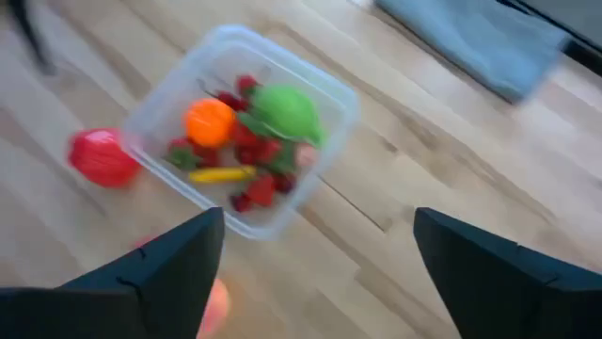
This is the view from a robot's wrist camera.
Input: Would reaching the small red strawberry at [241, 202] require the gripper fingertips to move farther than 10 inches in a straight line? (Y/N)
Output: N
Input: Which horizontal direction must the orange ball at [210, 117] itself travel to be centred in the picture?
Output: right
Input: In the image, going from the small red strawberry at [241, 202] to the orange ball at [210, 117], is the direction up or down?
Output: up
